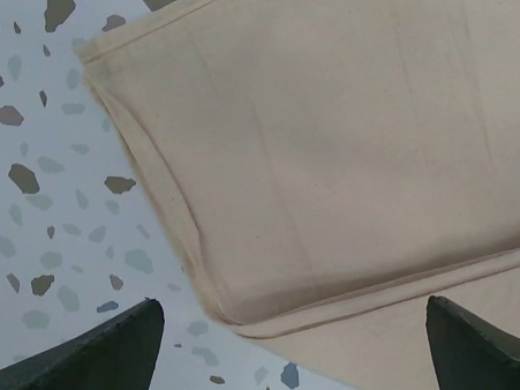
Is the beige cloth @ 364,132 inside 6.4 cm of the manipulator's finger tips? No.
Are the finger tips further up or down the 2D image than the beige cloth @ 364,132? Down.
